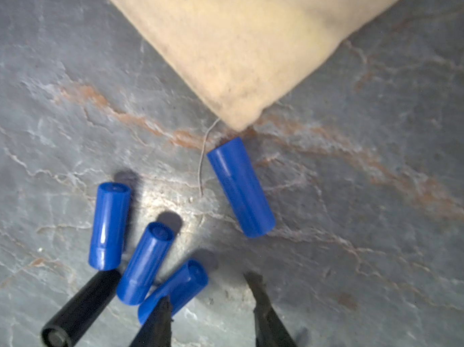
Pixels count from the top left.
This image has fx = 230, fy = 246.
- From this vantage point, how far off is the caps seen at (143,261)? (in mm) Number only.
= 95
